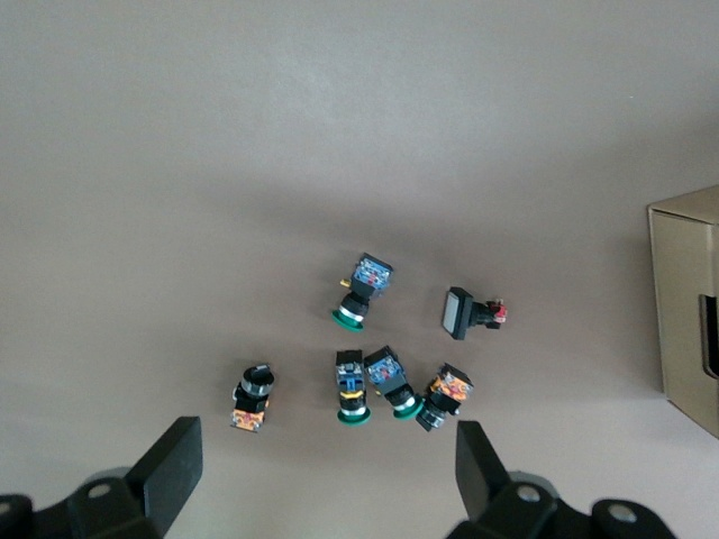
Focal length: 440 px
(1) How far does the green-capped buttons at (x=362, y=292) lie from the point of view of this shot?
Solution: About 45.0 cm.
